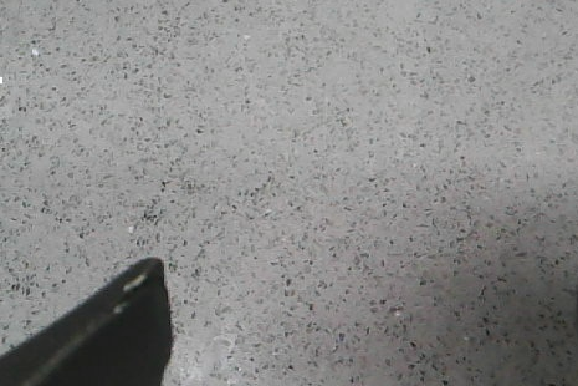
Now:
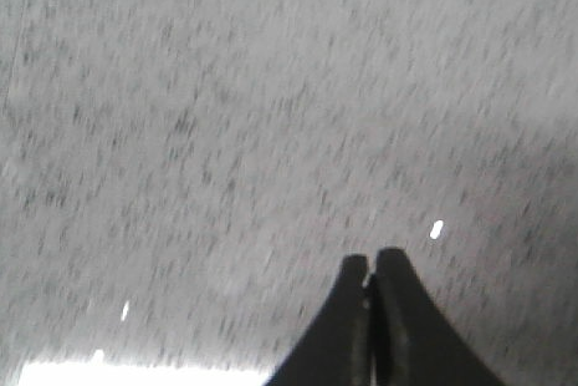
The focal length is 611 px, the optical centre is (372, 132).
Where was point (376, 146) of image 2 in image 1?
[336, 232]
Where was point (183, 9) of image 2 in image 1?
[153, 106]
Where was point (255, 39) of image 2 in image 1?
[222, 133]
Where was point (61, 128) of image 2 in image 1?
[29, 221]
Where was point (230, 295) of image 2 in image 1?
[195, 384]
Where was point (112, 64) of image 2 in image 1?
[82, 158]
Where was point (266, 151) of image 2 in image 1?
[232, 239]
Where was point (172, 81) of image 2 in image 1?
[141, 174]
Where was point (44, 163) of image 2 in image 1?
[10, 256]
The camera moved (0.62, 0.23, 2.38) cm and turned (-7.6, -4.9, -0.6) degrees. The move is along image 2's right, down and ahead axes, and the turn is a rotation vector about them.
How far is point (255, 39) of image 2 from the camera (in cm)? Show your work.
In image 1: (222, 133)
Lens distortion: small
Corrected for the turn = (222, 133) rotated by (7.6, 4.9, 0.6) degrees = (276, 51)
Shift in x = 276 - 255 = 21 px
Pixels from centre = 276 - 372 = -96 px
Depth = (focal length * move right - pixels from centre * move ahead) / shift = (611 * 0.62 - (-96) * 2.38) / 21 = (378.82 - (-228.48)) / 21 = 607.3 / 21 = 28.9 cm
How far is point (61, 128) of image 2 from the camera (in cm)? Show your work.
In image 1: (29, 221)
Lens distortion: small
Corrected for the turn = (29, 221) rotated by (7.6, 4.9, 0.6) degrees = (97, 134)
Shift in x = 97 - 61 = 36 px
Pixels from centre = 97 - 372 = -275 px
Depth = (focal length * move right - pixels from centre * move ahead) / shift = (611 * 0.62 - (-275) * 2.38) / 36 = (378.82 - (-654.5)) / 36 = 1033.32 / 36 = 28.7 cm
